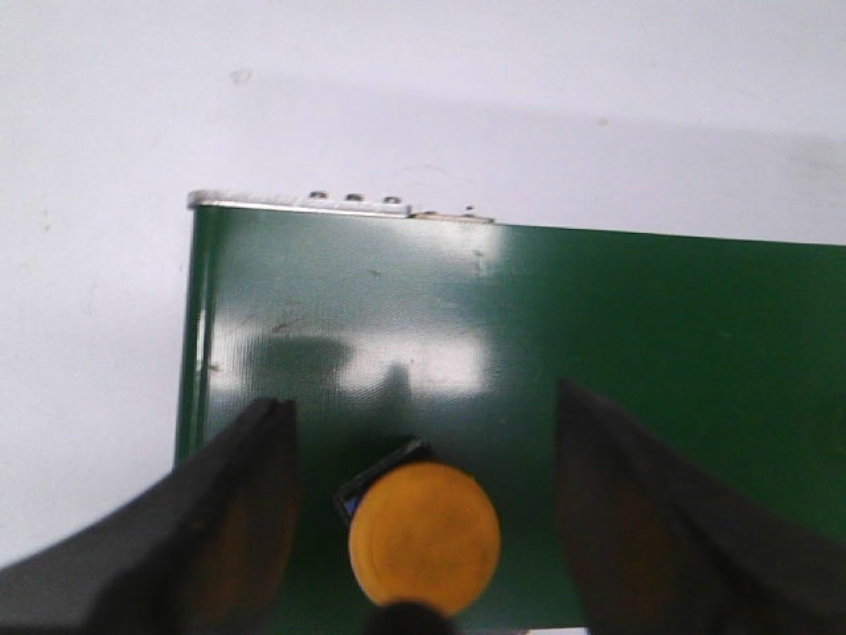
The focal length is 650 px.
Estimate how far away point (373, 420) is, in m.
0.232
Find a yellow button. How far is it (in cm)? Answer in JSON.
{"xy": [424, 529], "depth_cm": 16.0}
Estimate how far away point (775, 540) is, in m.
0.072
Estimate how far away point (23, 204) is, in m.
0.281
